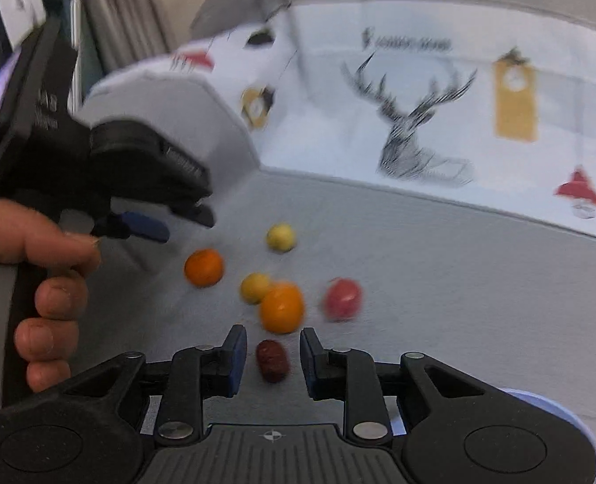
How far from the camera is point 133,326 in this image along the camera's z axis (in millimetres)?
284

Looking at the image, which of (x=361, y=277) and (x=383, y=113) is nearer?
(x=361, y=277)

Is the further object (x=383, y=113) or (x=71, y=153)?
(x=383, y=113)

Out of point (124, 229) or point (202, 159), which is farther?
point (202, 159)

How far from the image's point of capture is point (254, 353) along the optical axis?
25.0cm

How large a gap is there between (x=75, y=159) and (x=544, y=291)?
35.6 centimetres

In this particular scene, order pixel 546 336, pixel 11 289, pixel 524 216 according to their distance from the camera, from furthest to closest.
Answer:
pixel 524 216 > pixel 546 336 > pixel 11 289

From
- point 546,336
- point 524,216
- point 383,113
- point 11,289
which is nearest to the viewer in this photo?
point 11,289

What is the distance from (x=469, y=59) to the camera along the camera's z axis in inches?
13.84

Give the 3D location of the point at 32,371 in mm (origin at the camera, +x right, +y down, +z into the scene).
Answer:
(-113, 55, 100)

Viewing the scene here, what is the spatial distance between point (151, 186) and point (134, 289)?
0.175 meters

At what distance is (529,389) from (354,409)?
0.700 ft

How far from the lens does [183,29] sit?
75.0cm

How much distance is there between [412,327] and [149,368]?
0.213 metres

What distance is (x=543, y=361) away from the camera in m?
0.196

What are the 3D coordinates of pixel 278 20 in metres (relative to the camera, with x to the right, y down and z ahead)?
(-0.024, -0.359, 0.450)

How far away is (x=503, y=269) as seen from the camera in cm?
26.7

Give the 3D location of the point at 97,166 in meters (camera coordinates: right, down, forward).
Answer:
(-0.097, -0.038, 0.138)

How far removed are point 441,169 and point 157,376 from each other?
0.389 metres

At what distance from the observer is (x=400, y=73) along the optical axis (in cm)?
40.5

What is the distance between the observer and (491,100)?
0.352 m

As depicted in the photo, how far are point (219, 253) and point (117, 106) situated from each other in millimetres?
201

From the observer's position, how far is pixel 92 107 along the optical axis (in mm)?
294
